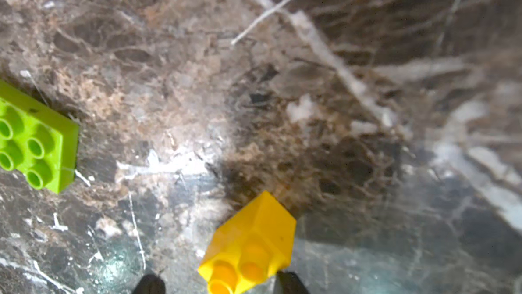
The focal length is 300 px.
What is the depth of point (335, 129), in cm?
9.0
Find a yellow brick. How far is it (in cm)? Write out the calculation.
Location: (248, 246)
Edge pixels: (207, 284), (291, 215)
Apparent span = sqrt((291 - 207)^2 + (284 - 215)^2) = 109 px
Actual span ≈ 3.6 cm
Distance from the camera = focal length * actual span / apparent span = 300 * 3.6 / 109 = 9.9 cm
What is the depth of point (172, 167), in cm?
11.7
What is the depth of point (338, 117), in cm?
8.8
